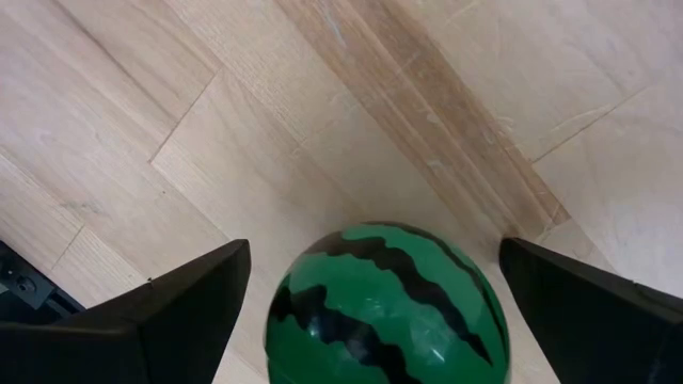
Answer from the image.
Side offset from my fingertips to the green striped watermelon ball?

0.7 centimeters to the left or so.

